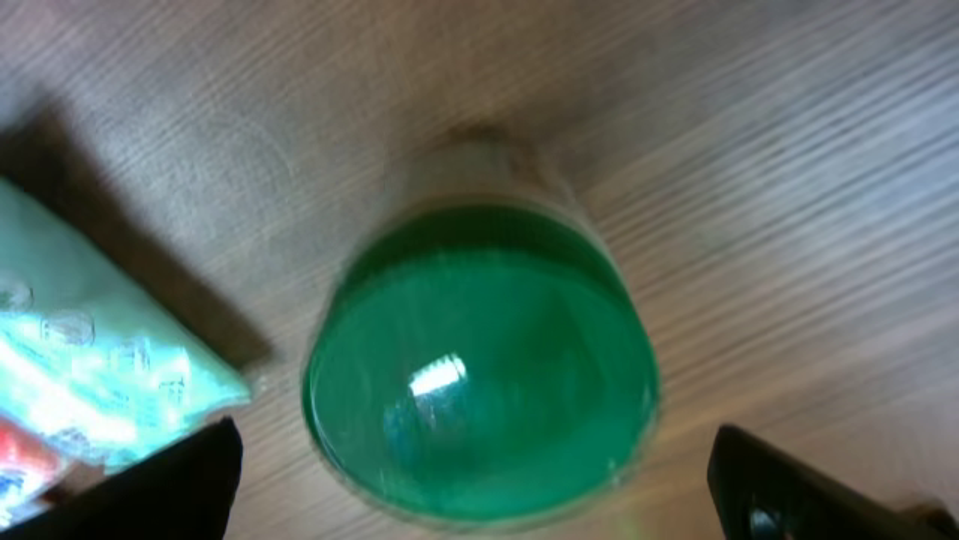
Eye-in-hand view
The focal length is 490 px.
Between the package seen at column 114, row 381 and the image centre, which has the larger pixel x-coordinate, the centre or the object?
The centre.

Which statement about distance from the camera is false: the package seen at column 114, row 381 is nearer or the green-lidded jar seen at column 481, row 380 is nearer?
The package is nearer.

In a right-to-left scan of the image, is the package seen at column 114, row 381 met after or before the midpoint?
After.

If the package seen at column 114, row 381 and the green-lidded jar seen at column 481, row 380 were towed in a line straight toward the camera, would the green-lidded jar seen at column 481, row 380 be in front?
Yes.

